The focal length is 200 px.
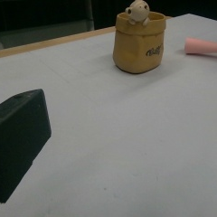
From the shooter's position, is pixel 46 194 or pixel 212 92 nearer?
pixel 46 194

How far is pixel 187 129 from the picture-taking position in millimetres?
202

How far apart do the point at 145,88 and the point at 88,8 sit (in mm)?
1712

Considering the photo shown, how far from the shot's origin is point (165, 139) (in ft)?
0.63

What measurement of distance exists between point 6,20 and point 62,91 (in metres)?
1.55

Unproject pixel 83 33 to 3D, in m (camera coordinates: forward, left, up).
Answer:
(0.509, 0.060, 0.188)

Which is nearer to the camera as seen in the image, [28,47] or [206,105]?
[206,105]

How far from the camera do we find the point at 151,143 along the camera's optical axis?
0.626ft

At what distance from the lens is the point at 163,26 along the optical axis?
0.28m

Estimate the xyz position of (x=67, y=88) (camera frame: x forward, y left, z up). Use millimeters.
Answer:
(283, 55, 28)

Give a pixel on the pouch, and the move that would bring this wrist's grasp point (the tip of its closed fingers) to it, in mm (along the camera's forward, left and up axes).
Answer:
(139, 46), offset (174, -25, 85)

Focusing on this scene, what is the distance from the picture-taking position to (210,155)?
6.79 inches

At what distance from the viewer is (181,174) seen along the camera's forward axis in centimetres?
16.0

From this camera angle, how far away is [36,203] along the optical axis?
0.499 ft

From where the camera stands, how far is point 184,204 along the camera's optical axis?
13.9 centimetres

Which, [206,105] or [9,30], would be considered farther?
[9,30]

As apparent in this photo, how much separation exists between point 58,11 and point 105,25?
0.42m

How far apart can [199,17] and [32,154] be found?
2.233 feet
